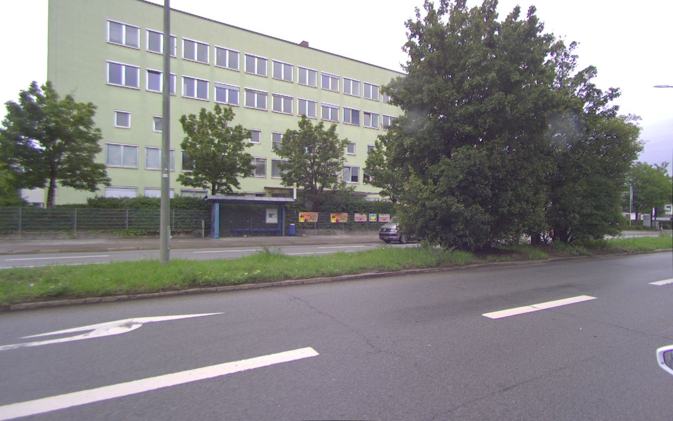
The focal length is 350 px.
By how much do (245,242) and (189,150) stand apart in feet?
23.8

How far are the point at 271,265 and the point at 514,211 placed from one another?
8240 mm

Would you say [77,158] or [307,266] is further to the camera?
[77,158]

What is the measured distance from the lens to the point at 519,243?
13.8 meters

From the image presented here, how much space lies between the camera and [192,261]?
23.2ft

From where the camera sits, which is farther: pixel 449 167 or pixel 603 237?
pixel 603 237

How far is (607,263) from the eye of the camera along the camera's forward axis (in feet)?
35.4

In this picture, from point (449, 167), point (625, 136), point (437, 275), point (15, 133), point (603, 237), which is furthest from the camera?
point (15, 133)

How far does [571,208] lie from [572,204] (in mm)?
198

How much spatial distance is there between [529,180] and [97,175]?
2202 centimetres

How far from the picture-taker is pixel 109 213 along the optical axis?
20459mm

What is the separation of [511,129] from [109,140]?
1192 inches

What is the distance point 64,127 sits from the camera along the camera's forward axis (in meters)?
17.8

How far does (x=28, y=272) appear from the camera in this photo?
19.5 ft

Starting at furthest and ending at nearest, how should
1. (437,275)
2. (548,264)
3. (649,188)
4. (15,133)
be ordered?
(649,188), (15,133), (548,264), (437,275)

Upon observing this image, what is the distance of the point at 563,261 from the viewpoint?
1098cm

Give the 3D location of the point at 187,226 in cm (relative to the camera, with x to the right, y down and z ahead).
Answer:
(-973, 83, 2220)

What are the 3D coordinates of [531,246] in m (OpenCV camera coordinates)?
(6.98, 1.17, 12.53)

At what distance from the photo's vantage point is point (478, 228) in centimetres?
1087

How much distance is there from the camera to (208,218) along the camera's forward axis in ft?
76.0

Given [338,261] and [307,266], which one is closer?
[307,266]

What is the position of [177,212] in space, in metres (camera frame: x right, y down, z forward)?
(-10.41, -0.01, 22.23)

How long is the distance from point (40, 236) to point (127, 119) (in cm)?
1408
